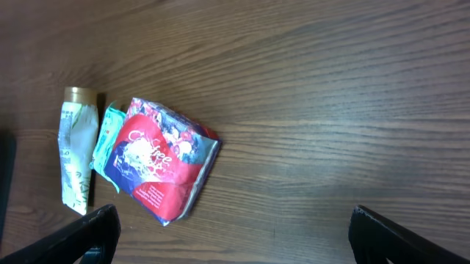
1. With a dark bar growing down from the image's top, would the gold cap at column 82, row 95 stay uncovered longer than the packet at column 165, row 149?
No
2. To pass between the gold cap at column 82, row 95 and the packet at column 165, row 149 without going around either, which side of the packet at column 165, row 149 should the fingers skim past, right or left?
Left
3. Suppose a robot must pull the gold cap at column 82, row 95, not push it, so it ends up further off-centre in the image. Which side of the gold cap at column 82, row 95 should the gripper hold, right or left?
Left
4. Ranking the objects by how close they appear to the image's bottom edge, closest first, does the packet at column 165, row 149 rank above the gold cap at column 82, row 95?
Yes
